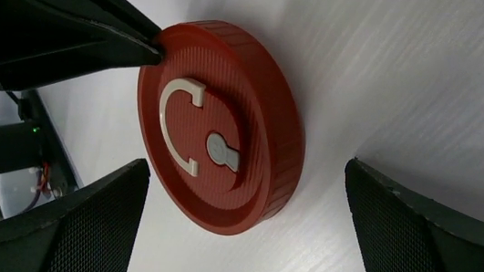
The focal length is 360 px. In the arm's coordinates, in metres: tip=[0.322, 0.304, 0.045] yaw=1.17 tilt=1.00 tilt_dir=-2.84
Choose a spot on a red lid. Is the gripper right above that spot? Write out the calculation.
Red lid: pixel (222, 129)
Spot straight below the gripper: (261, 161)
Gap right in the picture ≈ -0.024 m
Gap up in the picture ≈ 0.011 m
Picture right, in the arm's axes = (cos(yaw), sin(yaw)) = (cos(1.17), sin(1.17)) = (0.390, 0.921)
Picture up, in the arm's axes = (-sin(yaw), cos(yaw)) = (-0.921, 0.390)
Move = gap right × picture right + gap up × picture up = -0.024 × (0.390, 0.921) + 0.011 × (-0.921, 0.390) = (-0.019, -0.018) m
New position = tip + move = (0.322, 0.304) + (-0.019, -0.018) = (0.303, 0.286) m
Length of the move = √((-0.019)² + (-0.018)²) = 0.026 m
Lined up (within 0.02 m)? 0.026 ≥ 0.02, so no
